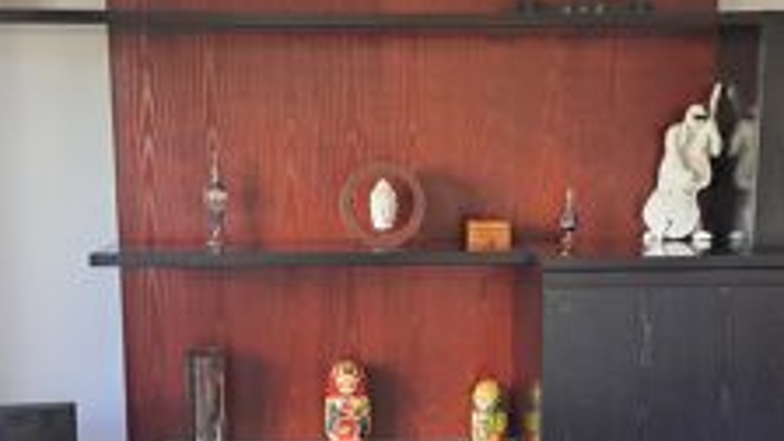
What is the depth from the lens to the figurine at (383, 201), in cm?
296.7
